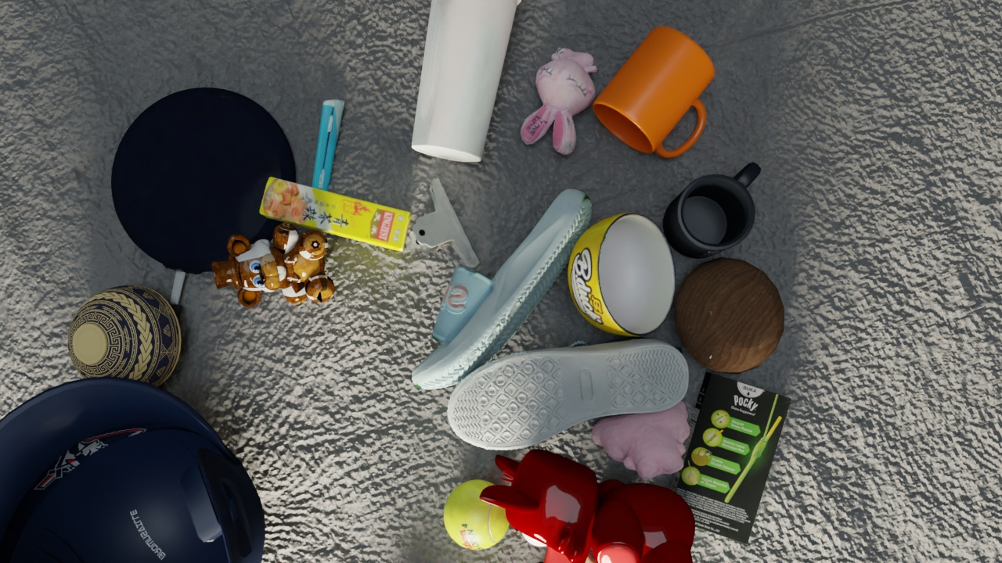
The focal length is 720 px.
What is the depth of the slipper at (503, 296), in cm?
69.9
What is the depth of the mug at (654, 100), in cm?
71.9
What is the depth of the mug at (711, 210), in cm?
70.1
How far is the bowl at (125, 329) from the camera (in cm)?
72.2
